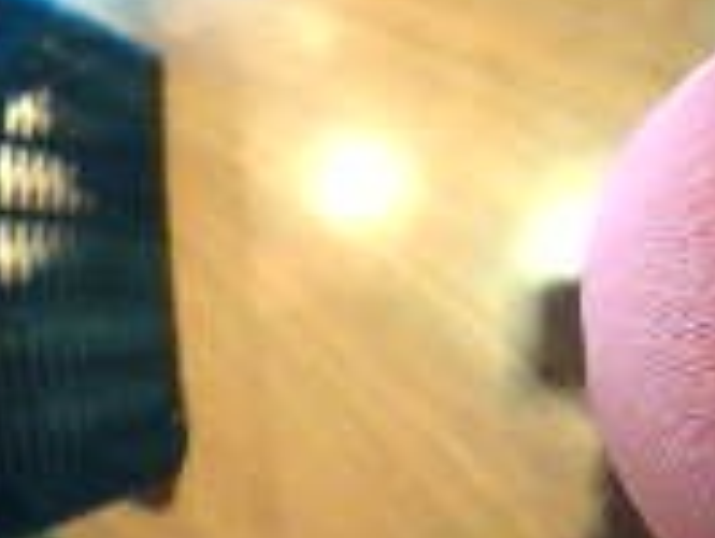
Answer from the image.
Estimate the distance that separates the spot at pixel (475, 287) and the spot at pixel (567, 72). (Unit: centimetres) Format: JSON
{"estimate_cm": 8.0}
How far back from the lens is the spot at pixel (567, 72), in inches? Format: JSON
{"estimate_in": 5.3}
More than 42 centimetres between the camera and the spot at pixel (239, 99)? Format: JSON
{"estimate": false}
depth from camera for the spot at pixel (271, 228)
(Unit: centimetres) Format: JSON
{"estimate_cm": 19.7}
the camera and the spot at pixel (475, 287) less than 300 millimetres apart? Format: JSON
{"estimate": true}
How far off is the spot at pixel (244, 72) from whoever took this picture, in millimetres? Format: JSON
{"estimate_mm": 207}
